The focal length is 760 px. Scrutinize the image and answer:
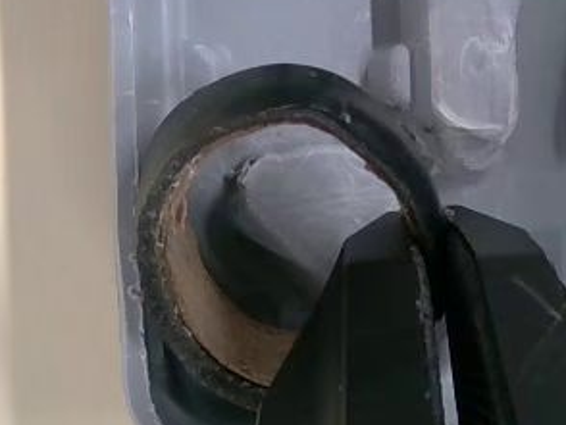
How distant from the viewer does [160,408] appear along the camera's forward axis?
0.299 ft

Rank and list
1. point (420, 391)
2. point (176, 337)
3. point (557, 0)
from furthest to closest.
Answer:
point (557, 0), point (176, 337), point (420, 391)

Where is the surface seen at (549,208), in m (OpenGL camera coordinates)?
(0.042, 0.000, -0.115)

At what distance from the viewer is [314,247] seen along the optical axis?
0.339 feet

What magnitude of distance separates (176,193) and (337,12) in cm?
3.6

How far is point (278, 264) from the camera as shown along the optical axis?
104mm

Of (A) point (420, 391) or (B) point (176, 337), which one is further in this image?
(B) point (176, 337)

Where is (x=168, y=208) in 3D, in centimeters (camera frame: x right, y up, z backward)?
(-1.3, 0.0, -8.6)

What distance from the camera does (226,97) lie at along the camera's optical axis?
0.084 m

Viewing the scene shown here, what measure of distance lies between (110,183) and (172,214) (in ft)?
0.043

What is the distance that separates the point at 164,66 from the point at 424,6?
37 mm

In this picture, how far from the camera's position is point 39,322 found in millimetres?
104

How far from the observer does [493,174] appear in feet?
0.372

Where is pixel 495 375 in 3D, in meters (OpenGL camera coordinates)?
(0.018, -0.014, -0.064)

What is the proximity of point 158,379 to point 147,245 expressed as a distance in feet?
0.061

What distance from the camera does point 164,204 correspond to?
8.4cm

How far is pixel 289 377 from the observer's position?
0.068 metres

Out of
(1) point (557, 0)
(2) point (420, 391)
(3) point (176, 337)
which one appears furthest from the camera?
(1) point (557, 0)

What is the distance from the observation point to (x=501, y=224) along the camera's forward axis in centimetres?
9.0

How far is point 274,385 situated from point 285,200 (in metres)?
0.039

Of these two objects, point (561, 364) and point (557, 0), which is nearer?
point (561, 364)

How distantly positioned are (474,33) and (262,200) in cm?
3.8

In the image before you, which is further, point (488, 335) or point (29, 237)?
point (29, 237)
